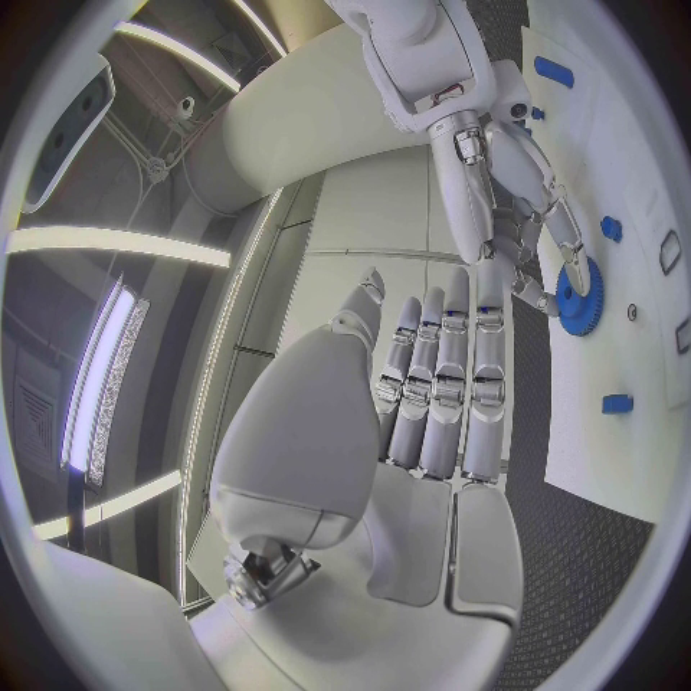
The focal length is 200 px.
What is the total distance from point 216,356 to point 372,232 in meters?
1.43

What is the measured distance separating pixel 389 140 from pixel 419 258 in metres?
0.78

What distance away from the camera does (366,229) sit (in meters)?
1.18

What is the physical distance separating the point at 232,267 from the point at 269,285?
36.5 centimetres

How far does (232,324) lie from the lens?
1.54 m

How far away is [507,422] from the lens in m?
0.69

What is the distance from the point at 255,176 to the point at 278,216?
1.593 feet

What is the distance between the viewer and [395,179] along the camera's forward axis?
3.873ft

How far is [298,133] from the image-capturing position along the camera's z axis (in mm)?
1029

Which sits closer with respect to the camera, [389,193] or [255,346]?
[389,193]

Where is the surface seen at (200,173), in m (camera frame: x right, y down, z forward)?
(-1.322, -1.259, 1.179)

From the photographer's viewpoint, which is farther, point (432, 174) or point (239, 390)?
point (239, 390)

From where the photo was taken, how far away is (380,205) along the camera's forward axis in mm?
1175

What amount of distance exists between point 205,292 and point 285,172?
1.11m

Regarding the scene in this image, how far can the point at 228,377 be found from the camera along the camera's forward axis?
1559 millimetres

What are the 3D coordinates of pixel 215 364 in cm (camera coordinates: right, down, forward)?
(-111.5, 10.7, 141.3)

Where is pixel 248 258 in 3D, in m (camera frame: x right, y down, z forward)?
(-0.887, -0.641, 1.529)

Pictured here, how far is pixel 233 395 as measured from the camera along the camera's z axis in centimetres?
155.5

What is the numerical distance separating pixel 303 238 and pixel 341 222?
1.712 feet

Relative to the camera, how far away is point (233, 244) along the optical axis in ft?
5.09

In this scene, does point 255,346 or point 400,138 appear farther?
point 255,346
